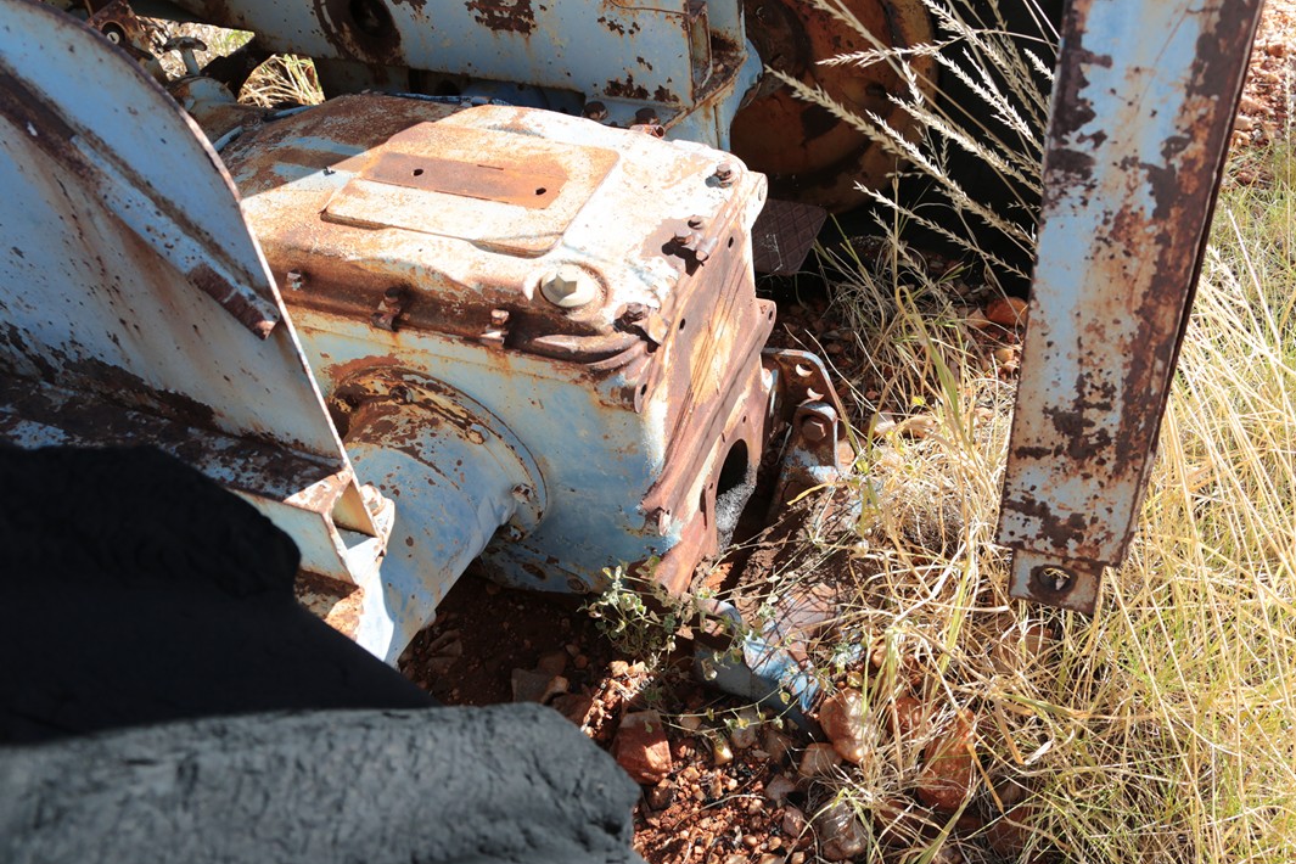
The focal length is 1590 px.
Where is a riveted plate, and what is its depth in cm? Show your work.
Location: (473, 188)
Edges: (331, 197), (605, 178)
Size in pixels = sqrt((605 - 331)**2 + (197 - 178)**2) = 275 px
Actual size ~ 28.4 cm
Depth = focal length * actual size / size in pixels = 1590 * 28.4 / 275 = 164.2 cm
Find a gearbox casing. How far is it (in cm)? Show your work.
Location: (523, 320)
Edges: (281, 119), (744, 498)
Size in pixels = sqrt((744 - 281)**2 + (498 - 119)**2) = 598 px
Actual size ~ 61.5 cm
Depth = focal length * actual size / size in pixels = 1590 * 61.5 / 598 = 163.5 cm
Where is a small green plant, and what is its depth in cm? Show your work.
Location: (640, 616)
Edges: (596, 598), (685, 633)
Size in pixels = sqrt((685 - 596)**2 + (633 - 598)**2) = 96 px
Actual size ~ 10.8 cm
Depth = focal length * actual size / size in pixels = 1590 * 10.8 / 96 = 178.9 cm
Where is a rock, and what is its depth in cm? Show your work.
Location: (951, 768)
Edges: (940, 809), (964, 714)
Size in pixels = sqrt((964 - 940)**2 + (809 - 714)**2) = 98 px
Actual size ~ 10.5 cm
Depth = focal length * actual size / size in pixels = 1590 * 10.5 / 98 = 170.4 cm
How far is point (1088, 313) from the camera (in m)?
1.09
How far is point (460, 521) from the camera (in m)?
1.61
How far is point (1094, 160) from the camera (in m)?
1.03
